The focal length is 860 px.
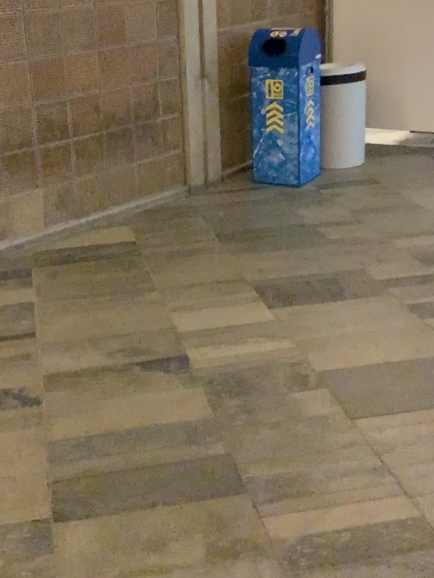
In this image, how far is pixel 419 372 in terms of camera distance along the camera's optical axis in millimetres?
3392

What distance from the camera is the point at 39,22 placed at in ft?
15.3

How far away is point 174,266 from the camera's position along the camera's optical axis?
451cm

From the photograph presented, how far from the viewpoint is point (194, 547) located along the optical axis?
8.20ft

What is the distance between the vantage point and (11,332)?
3847 mm

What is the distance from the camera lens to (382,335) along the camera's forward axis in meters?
3.71

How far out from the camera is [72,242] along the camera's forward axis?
4.85 meters

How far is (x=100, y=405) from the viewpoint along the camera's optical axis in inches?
128

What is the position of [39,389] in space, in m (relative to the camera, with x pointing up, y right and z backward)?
(-0.39, -0.69, -3.37)

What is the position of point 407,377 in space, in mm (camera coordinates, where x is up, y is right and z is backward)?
(-328, 715, -3364)

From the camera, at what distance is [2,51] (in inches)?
179

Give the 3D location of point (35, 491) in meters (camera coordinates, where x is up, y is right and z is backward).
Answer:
(-0.63, -0.57, -2.76)

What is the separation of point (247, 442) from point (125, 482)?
45 centimetres

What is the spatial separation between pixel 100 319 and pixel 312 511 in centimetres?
162
